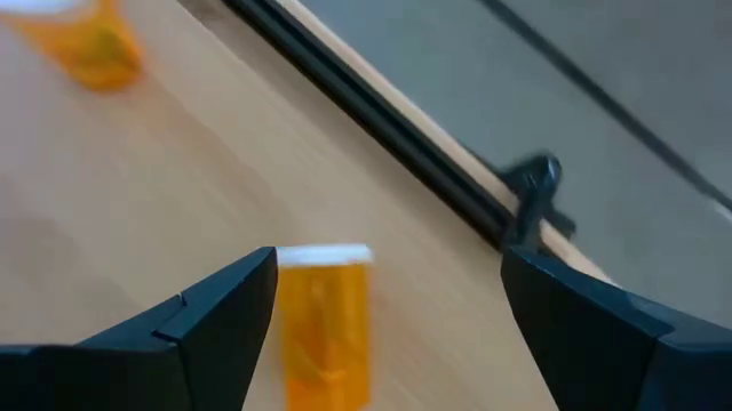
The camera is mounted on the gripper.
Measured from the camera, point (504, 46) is 134 centimeters away.
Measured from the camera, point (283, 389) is 21 centimeters away.
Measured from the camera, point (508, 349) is 25 centimeters away.
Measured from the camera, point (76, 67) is 19 centimeters away.
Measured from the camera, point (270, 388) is 21 centimeters away.
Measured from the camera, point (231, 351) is 8 centimeters away.
